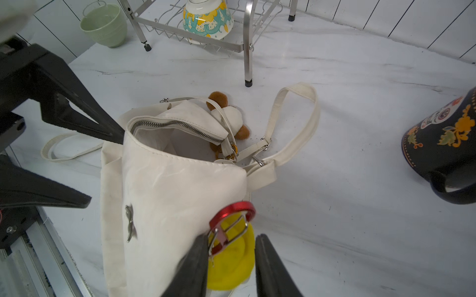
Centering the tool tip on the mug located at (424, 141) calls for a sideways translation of 27.0cm right.
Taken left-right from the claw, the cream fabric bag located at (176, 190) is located 3.5cm left.
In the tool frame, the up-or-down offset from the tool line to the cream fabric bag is 1.9cm up.
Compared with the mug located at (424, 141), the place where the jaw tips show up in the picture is lower.
